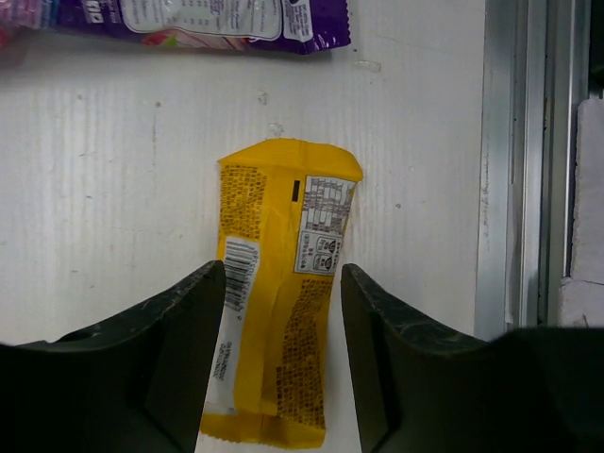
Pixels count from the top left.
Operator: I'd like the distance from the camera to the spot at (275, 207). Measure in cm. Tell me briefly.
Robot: The camera is 15.5cm from the spot at (275, 207).
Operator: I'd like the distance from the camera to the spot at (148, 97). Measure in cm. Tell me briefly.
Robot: The camera is 16.8cm from the spot at (148, 97).
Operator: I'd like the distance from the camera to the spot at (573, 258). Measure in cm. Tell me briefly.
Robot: The camera is 18.4cm from the spot at (573, 258).
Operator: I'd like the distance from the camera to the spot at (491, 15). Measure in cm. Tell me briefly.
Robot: The camera is 18.1cm from the spot at (491, 15).
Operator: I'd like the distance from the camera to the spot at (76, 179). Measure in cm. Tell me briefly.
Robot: The camera is 16.7cm from the spot at (76, 179).
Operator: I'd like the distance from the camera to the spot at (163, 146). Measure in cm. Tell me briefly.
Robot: The camera is 16.9cm from the spot at (163, 146).
